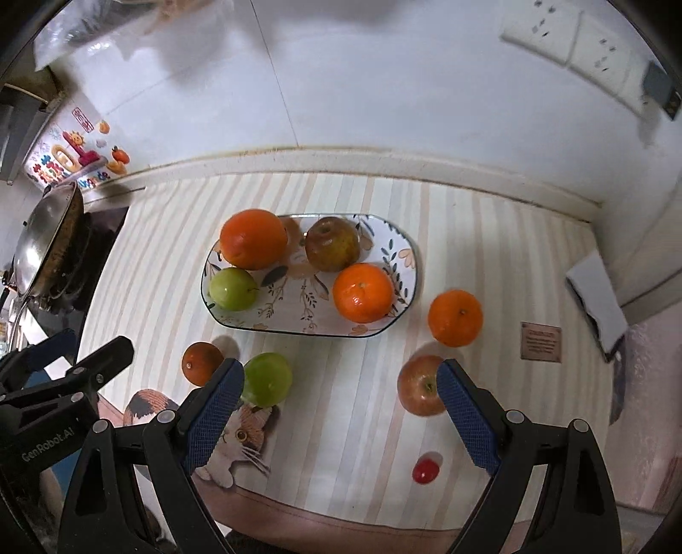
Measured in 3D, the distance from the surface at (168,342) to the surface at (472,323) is 407 mm.
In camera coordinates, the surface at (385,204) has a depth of 368 mm.
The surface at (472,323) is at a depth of 249 mm.
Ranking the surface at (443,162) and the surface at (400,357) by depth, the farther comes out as the surface at (443,162).
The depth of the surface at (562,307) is 277 mm.
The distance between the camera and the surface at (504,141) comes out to 272 mm.
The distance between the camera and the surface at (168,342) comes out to 331 mm.
